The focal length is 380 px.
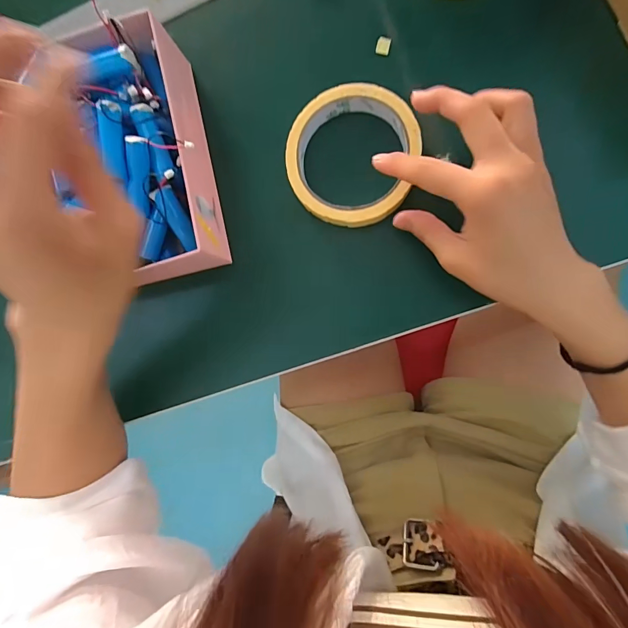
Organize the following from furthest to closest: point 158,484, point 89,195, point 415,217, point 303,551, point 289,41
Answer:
point 158,484 > point 289,41 > point 415,217 > point 303,551 > point 89,195

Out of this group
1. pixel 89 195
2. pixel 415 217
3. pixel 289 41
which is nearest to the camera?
pixel 89 195

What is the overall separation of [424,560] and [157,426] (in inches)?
15.97

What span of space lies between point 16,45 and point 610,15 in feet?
1.133

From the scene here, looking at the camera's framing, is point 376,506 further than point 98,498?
Yes

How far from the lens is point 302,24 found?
0.945 feet

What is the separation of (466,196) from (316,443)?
0.296m

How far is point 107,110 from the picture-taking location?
0.790ft

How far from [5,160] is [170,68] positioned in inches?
6.41

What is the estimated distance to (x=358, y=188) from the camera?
0.994 feet

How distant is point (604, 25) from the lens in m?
0.258

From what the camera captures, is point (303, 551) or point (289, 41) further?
point (289, 41)

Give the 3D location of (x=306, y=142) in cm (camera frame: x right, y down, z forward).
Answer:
(-0.5, -12.8, 28.5)

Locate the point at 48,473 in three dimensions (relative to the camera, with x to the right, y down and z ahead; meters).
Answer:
(-0.183, 0.109, 0.263)

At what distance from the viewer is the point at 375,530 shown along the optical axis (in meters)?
0.351

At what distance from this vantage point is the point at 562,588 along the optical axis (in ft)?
0.626

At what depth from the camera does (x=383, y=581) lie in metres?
0.299

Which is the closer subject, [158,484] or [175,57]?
[175,57]

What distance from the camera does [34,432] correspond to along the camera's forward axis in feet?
0.804

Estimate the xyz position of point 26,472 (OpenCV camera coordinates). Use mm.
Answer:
(-198, 109, 264)

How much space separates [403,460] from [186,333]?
247 millimetres

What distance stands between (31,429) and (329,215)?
0.240 meters

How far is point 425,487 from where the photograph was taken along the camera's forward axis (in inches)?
14.18
